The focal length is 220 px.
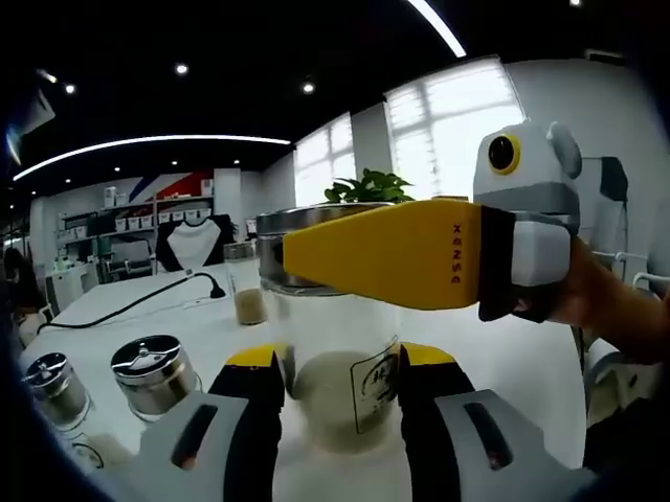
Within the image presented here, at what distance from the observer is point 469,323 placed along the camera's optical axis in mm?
239

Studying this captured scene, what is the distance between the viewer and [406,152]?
2443mm

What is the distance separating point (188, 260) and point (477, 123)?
271.8cm

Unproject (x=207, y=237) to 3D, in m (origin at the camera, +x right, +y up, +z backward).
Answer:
(-0.697, 0.056, -0.995)

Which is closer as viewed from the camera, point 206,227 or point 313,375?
point 313,375

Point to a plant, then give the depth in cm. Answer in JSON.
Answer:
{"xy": [366, 188], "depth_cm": 91.5}

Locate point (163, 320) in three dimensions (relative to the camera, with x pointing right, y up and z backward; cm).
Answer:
(-31.9, -12.9, -28.2)

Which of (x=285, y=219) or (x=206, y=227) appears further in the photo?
(x=206, y=227)

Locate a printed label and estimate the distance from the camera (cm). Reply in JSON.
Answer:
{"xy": [374, 385], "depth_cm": 7.6}

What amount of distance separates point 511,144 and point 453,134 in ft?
8.119

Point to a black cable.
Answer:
[136,303]

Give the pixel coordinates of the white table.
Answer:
(523, 366)

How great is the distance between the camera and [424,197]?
7.819ft

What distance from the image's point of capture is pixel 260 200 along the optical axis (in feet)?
17.042

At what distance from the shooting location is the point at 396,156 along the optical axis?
255.8cm

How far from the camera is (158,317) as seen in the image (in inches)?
11.51

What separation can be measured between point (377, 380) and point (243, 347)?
21.5 cm

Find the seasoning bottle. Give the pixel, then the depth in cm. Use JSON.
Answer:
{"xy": [340, 392], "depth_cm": 7.3}

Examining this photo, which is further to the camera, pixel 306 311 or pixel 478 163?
pixel 478 163

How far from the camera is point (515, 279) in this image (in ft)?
0.162

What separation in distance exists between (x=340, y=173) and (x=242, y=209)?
2.846 meters

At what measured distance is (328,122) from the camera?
3.344 metres
